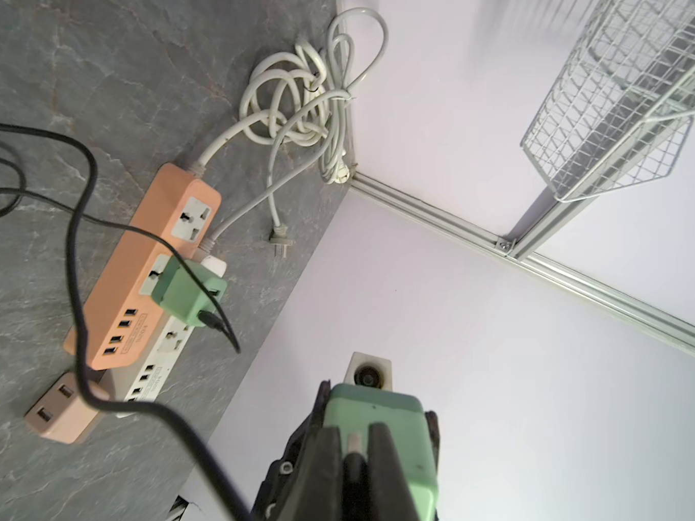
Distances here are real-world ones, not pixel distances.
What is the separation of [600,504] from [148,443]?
78.3cm

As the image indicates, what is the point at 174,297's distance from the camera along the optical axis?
0.899 feet

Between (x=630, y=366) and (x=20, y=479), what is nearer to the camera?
(x=20, y=479)

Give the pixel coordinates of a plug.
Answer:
[354,443]

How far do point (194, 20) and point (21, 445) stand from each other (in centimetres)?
33.3

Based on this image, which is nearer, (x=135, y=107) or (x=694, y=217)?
(x=135, y=107)

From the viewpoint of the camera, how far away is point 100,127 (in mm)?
218

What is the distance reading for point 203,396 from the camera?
53.8 centimetres

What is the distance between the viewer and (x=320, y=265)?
782 mm

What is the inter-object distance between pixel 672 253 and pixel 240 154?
67.3cm

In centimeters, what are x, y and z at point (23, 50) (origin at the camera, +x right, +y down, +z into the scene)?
(-16.3, -9.9, 16.7)

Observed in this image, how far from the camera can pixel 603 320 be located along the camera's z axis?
0.740 meters

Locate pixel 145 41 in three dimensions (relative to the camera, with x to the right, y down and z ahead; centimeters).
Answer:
(-13.3, -13.5, 22.0)

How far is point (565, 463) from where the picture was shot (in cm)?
67.7

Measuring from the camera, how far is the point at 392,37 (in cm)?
46.9

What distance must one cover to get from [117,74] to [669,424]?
99.5 centimetres

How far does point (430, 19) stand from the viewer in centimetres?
42.3

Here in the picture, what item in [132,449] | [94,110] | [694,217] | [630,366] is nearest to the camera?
[94,110]
